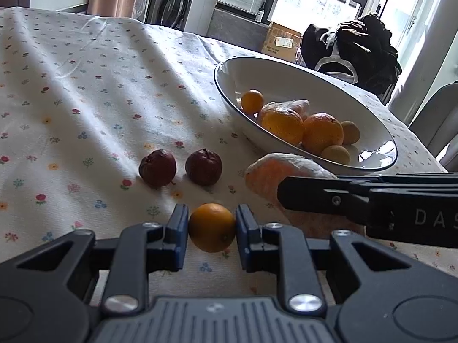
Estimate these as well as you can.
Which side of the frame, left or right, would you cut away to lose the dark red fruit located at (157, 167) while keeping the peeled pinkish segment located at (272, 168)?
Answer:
left
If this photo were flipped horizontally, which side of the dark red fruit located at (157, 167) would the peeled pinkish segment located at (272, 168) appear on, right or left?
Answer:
left
